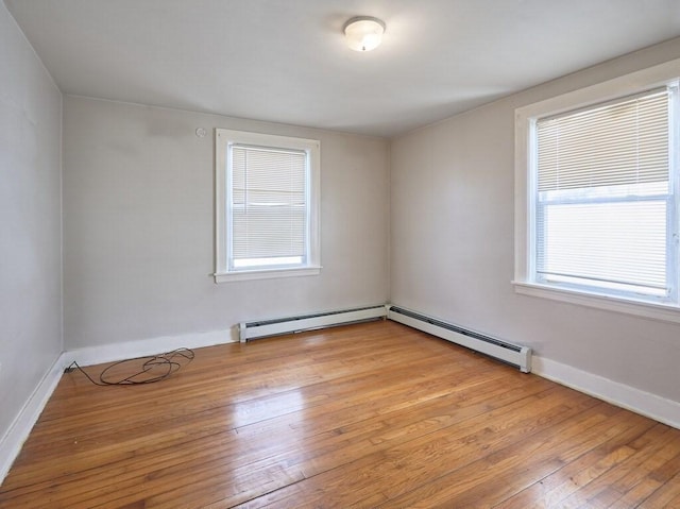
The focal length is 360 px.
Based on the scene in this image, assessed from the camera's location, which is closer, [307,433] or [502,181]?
[307,433]

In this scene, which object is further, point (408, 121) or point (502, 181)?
point (408, 121)

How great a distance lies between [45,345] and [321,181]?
305cm

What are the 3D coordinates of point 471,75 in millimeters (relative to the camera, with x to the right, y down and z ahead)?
(1027, -1397, 2855)

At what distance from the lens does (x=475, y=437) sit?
7.15 feet

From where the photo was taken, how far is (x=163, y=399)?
2680mm

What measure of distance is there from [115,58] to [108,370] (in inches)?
99.3

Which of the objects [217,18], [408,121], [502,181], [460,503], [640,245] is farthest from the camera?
[408,121]

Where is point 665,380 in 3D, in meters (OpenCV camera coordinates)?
(2.10, 0.82, 2.36)

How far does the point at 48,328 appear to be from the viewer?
281 cm

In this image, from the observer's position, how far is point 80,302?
10.8 ft

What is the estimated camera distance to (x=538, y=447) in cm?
208

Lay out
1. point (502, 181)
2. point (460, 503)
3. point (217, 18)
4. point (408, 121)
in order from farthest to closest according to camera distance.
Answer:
1. point (408, 121)
2. point (502, 181)
3. point (217, 18)
4. point (460, 503)

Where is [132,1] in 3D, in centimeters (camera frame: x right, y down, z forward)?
(-109, -132, 191)

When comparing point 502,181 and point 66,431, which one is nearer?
point 66,431

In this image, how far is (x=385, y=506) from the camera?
5.37 feet

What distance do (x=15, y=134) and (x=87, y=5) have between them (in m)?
0.83

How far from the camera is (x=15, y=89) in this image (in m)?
2.10

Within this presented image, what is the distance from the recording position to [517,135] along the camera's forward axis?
3.21 m

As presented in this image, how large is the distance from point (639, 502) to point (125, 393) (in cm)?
318

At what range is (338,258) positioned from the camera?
4.63m

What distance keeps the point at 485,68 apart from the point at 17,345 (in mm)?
3572

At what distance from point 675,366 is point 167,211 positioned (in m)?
4.20
